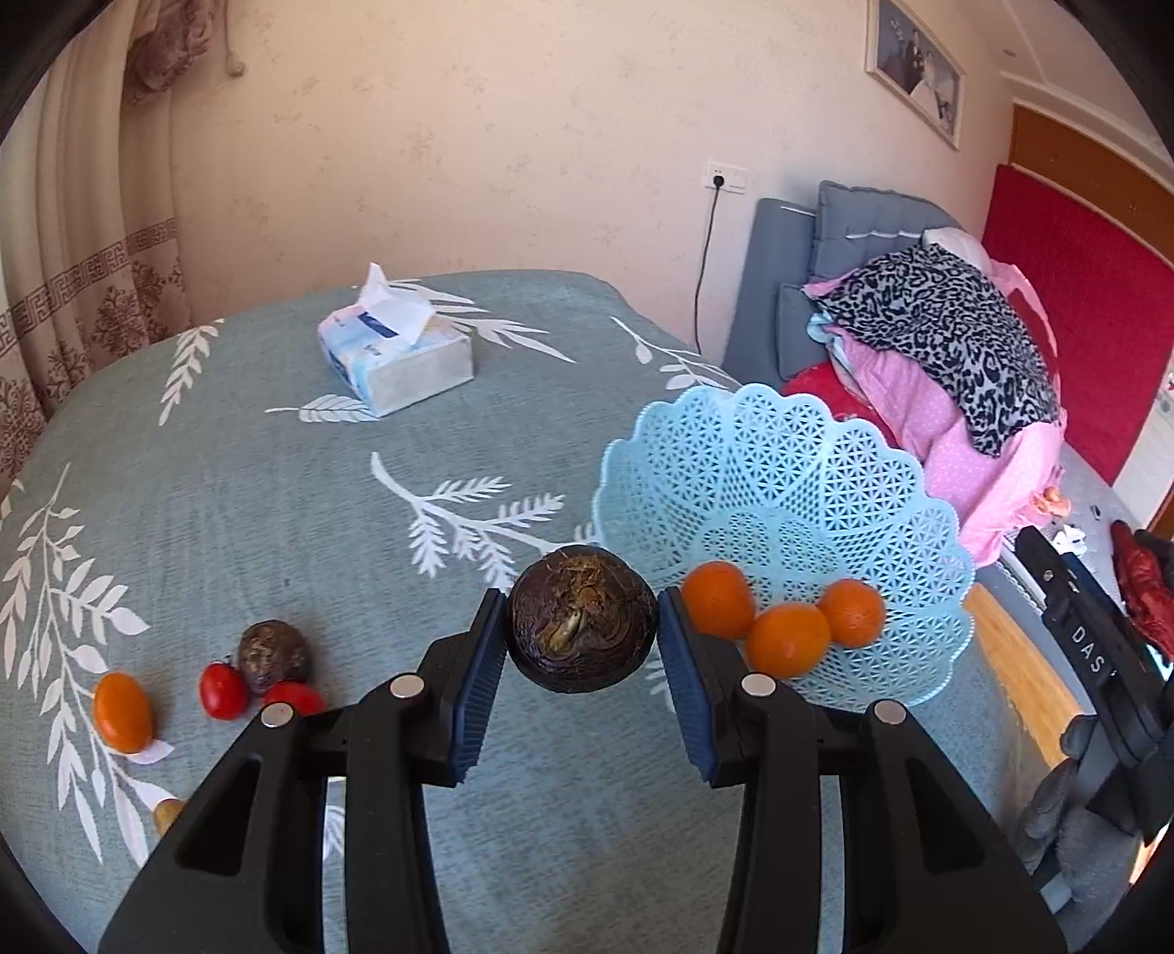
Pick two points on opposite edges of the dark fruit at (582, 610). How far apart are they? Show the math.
Real span ≈ 3.8 cm
Edge pixels: (580, 692), (585, 545)
Span in the image = √((585 - 580)² + (692 - 545)²) = 147 px
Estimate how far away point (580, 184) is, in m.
1.007
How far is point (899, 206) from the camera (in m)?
1.135
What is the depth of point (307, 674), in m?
0.166
